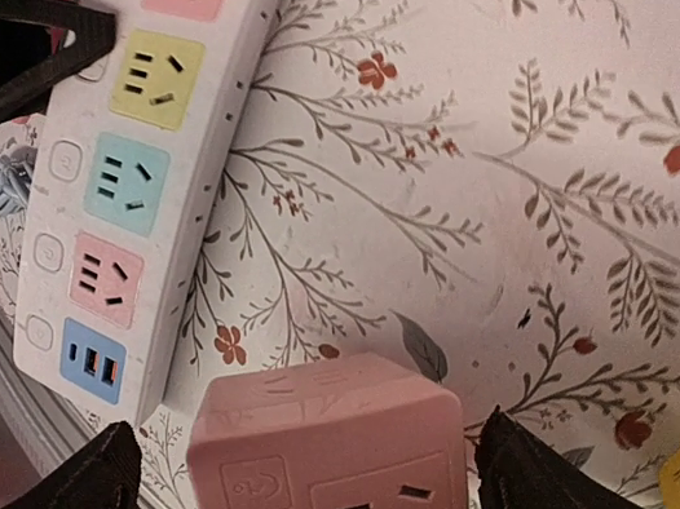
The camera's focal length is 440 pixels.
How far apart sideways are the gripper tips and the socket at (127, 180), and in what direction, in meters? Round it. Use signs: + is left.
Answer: 0.07
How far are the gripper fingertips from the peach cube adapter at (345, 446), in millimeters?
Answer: 17
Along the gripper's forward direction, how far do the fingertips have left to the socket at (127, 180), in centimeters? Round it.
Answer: 9
